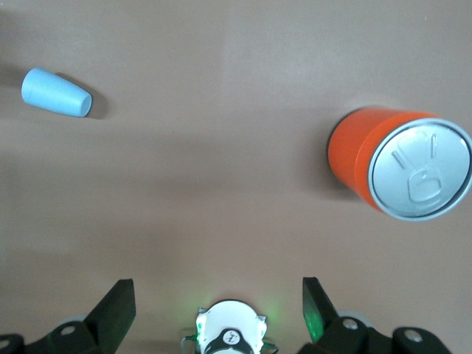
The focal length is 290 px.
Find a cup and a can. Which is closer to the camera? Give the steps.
Cup: pixel (55, 93), depth ≈ 55.6 cm
Can: pixel (402, 163), depth ≈ 43.5 cm
Comparison: 43.5 < 55.6
Closer to the camera: can
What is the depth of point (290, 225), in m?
0.689
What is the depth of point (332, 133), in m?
0.621
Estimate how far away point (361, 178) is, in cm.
46.4
